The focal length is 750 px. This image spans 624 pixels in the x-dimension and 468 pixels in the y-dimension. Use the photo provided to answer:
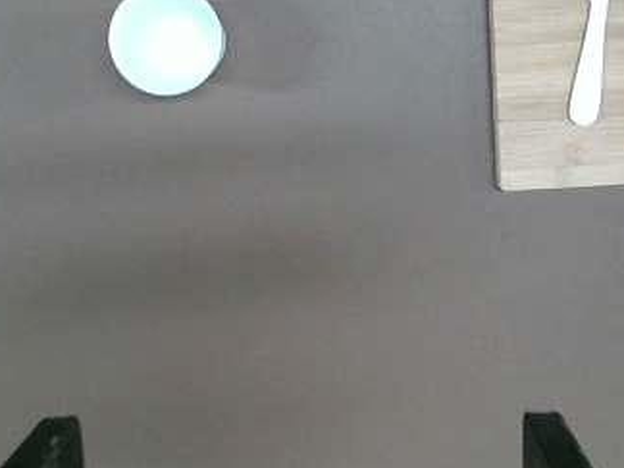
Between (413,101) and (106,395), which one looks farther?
(106,395)

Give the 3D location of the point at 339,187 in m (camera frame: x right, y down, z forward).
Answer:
(0.023, -0.038, 0.598)

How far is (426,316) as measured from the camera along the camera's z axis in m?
0.617

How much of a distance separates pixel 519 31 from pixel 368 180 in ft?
0.537

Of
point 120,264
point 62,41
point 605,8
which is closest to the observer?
point 605,8

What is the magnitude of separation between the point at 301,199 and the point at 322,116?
0.226 feet

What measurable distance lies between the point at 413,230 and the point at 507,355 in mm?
132

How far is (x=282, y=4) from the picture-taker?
568 mm

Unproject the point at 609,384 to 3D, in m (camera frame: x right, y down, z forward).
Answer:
(0.247, 0.124, 0.620)

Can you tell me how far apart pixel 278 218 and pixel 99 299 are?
164 millimetres

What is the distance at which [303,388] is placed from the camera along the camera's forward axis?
0.638 meters

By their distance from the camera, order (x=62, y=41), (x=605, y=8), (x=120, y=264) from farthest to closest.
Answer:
(x=120, y=264), (x=62, y=41), (x=605, y=8)

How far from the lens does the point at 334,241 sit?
0.608m

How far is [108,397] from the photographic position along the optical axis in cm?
65.1

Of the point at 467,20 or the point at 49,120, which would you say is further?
the point at 49,120

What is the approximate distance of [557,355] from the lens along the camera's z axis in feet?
2.025

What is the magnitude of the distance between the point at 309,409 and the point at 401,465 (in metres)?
0.092

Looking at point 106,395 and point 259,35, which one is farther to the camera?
point 106,395

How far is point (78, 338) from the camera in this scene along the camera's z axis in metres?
0.641

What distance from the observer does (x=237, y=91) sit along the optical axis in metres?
0.585

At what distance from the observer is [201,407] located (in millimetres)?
648

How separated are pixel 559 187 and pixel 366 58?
0.603 feet

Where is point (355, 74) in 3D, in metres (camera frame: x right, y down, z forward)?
(0.034, -0.126, 0.576)
